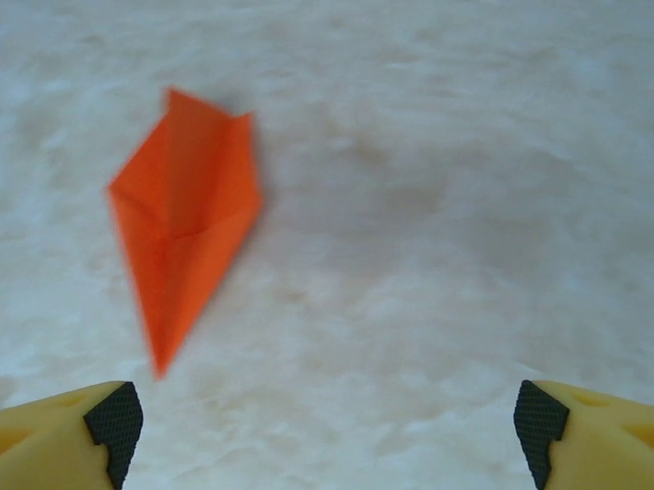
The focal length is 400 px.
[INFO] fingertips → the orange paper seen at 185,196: 23.6 centimeters
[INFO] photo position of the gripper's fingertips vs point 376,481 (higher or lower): higher
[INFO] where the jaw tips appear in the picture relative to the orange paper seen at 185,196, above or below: below
